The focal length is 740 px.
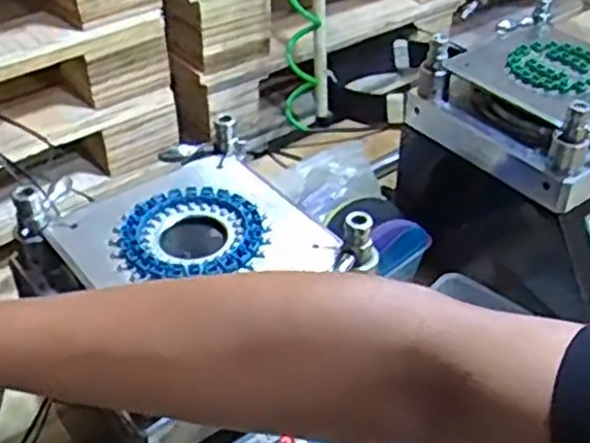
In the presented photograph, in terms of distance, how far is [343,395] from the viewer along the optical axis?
0.31 m

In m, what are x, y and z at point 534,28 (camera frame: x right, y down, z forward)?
(0.282, -0.227, 0.857)

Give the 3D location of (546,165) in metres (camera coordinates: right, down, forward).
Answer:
(0.239, -0.053, 0.693)

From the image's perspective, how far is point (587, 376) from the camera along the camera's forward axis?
26.0 cm

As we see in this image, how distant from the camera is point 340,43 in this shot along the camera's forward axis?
1.32 m

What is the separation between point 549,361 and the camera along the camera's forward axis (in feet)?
0.90

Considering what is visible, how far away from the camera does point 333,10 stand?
1297 mm

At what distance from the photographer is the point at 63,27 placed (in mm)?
983

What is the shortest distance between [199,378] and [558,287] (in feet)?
1.81

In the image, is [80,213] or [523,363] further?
[80,213]

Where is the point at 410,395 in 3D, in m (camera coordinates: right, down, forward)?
(0.047, 0.071, 0.301)

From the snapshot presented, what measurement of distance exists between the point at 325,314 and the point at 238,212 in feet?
0.92

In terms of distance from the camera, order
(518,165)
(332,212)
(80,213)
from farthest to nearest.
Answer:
(332,212) > (518,165) > (80,213)

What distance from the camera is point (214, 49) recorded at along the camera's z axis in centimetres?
108.7

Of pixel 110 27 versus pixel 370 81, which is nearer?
pixel 110 27

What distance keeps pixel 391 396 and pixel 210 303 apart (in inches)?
3.36

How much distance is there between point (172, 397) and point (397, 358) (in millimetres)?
100

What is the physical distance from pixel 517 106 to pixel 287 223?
30.4 cm

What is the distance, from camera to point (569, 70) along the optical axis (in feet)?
2.52

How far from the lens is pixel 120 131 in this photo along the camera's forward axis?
109.9 centimetres

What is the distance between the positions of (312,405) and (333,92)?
3.075 ft

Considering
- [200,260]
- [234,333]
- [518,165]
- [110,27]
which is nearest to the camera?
[234,333]
